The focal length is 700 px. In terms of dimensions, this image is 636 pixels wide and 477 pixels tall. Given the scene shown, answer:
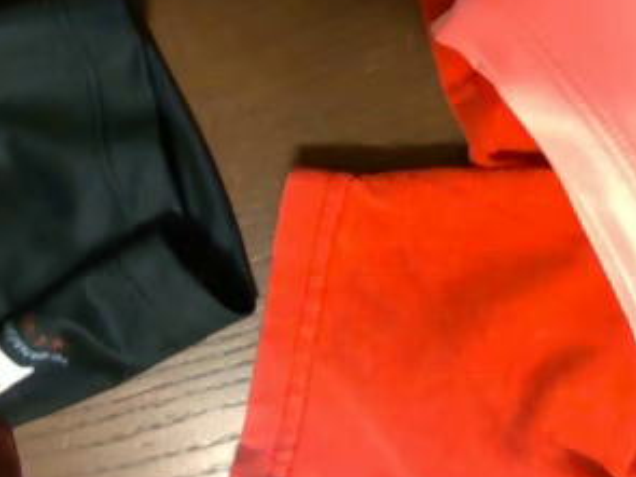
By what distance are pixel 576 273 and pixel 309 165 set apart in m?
0.088

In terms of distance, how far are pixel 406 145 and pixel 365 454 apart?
0.325 ft

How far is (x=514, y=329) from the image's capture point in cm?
21.2

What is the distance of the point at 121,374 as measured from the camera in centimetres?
23.3

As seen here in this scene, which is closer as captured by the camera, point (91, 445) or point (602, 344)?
point (602, 344)

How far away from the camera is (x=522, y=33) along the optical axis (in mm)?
195

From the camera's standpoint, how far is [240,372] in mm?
231

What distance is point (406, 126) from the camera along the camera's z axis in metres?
0.215

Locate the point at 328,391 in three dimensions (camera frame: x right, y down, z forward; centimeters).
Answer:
(0.4, 4.9, 22.5)

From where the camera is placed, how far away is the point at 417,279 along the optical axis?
21.5cm

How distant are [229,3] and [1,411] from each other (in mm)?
152

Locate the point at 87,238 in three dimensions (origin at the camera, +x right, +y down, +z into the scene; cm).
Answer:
(-7.3, 0.0, 22.7)

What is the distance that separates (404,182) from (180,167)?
7.1cm

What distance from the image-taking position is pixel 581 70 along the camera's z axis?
0.646ft

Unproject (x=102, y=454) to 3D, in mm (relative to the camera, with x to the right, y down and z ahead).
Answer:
(-71, 71, 238)

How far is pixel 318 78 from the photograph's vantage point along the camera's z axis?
215 millimetres

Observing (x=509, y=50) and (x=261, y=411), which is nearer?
(x=509, y=50)

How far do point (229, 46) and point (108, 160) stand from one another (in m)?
0.052

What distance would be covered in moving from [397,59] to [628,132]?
0.072m

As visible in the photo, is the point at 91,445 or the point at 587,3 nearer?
the point at 587,3

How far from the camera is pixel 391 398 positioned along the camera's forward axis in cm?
22.1
